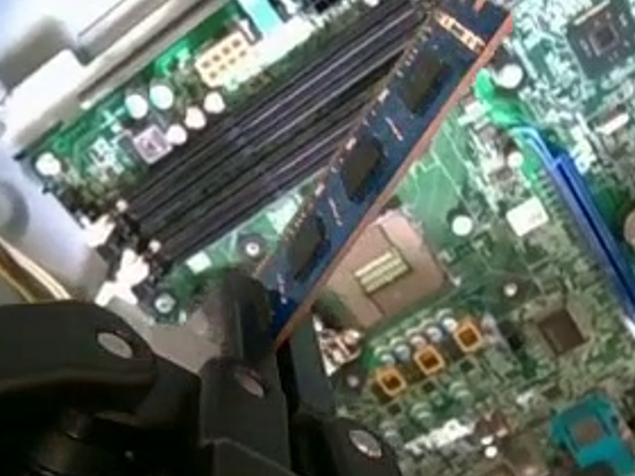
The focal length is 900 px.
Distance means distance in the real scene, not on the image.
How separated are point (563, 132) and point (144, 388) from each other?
0.888 ft

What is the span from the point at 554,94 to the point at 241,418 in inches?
10.32

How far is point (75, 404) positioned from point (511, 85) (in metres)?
0.27

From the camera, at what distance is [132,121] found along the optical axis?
0.33 m

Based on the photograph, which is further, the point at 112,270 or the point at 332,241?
the point at 112,270

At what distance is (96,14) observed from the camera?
333mm

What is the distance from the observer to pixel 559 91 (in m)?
0.34

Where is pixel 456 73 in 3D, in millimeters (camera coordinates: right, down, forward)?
(20, -23, 137)

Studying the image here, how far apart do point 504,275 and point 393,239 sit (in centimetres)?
4.9

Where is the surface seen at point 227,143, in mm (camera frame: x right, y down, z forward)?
(-33, -34, 334)

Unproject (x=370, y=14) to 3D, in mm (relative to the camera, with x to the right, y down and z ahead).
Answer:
(17, -75, 321)

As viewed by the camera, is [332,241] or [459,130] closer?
[332,241]

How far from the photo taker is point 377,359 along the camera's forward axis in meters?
0.38

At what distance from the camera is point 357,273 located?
36.4cm

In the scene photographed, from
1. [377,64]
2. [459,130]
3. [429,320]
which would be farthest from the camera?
[429,320]

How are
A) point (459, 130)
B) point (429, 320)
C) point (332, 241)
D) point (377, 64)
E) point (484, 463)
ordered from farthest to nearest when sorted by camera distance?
point (484, 463), point (429, 320), point (459, 130), point (377, 64), point (332, 241)

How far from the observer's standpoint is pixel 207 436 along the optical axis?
102 mm

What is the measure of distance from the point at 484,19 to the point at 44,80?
0.23 m

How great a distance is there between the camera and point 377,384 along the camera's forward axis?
0.38 m

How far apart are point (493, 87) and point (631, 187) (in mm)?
69

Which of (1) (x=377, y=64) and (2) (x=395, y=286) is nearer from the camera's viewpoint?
(1) (x=377, y=64)

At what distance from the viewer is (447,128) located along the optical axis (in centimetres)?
34.5

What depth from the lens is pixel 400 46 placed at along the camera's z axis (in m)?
0.33
